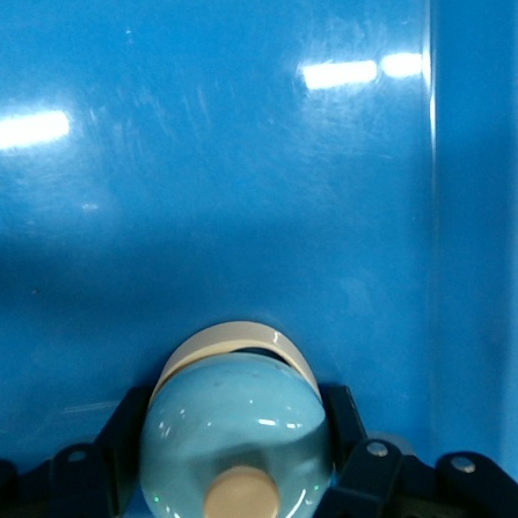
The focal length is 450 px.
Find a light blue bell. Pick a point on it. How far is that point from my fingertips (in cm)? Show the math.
Where the fingertips would meet: at (238, 404), depth ≈ 16.4 cm
Light blue bell: at (236, 437), depth ≈ 12.1 cm
Forward = object depth - fingertip depth = 12.1 - 16.4 = -4.3 cm
Right of the fingertips ≈ 0.2 cm
Down from the fingertips ≈ -0.7 cm
Total distance = √(forward² + right² + down²) = √((-4.3)² + 0.2² + (-0.7)²) = 4.4 cm
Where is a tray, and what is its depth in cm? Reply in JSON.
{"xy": [497, 194], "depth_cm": 12.1}
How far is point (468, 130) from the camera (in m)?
0.13
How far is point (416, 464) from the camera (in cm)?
11.4
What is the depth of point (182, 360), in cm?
14.2
